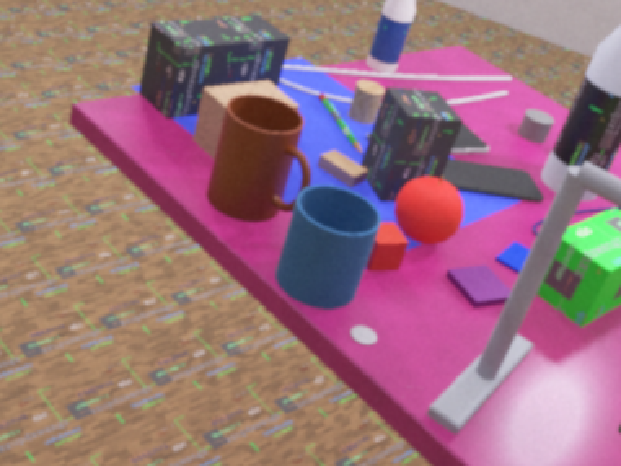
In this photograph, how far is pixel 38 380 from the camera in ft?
6.058

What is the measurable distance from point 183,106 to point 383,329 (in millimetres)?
394

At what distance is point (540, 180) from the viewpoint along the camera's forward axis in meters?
1.208

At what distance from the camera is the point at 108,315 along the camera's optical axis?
2.052 meters

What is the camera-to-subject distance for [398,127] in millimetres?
1016

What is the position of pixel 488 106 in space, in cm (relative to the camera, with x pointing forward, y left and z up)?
(136.6, -26.3, 18.7)

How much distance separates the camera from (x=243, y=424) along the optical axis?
189.1cm

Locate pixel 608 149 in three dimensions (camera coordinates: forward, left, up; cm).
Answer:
(114.6, -37.0, 10.4)

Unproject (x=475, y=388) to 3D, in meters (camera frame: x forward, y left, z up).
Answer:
(0.811, -0.143, -0.135)

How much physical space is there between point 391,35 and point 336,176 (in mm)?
359

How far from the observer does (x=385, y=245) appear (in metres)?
0.922

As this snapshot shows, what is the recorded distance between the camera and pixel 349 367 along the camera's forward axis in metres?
0.824

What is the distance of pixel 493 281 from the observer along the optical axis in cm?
96.4

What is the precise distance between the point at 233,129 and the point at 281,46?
267 mm

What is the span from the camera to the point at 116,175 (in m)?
2.515

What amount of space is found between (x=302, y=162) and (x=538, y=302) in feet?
0.953
